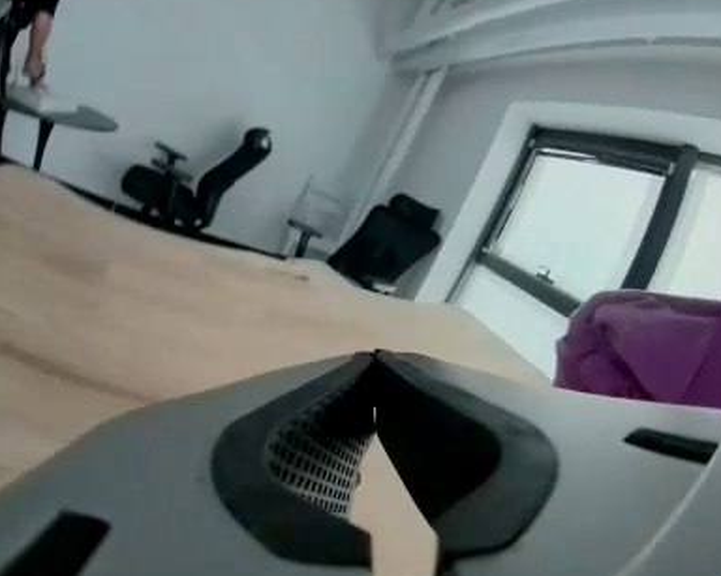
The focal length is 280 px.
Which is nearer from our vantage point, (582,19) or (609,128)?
(582,19)

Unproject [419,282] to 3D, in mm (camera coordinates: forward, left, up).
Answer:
(1670, -347, 27)

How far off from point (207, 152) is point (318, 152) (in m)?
0.830

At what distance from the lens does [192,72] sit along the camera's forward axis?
4.475 ft

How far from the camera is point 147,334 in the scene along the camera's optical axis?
0.306 meters

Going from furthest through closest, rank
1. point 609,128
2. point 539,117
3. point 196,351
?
point 539,117 > point 609,128 > point 196,351

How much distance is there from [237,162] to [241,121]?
393 millimetres

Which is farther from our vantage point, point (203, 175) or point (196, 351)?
point (203, 175)

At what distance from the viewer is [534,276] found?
4.525 ft

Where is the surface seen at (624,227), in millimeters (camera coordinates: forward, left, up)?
(1021, -1230, 204)

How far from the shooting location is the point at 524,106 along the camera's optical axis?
1217 mm

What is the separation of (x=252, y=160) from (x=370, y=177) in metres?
0.859

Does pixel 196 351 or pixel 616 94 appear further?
pixel 616 94

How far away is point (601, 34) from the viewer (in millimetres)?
611

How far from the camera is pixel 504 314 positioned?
60.13 inches

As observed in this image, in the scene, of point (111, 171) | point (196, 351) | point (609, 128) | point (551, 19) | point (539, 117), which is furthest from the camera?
point (111, 171)

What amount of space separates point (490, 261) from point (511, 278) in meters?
0.172

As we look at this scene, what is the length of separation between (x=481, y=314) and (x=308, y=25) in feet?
7.602

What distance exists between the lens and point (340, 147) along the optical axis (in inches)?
80.48

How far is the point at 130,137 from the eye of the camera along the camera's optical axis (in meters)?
1.425

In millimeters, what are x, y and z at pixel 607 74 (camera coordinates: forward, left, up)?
(791, -1151, 893)

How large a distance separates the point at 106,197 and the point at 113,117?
56.7 centimetres

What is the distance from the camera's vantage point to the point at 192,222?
1.602 m
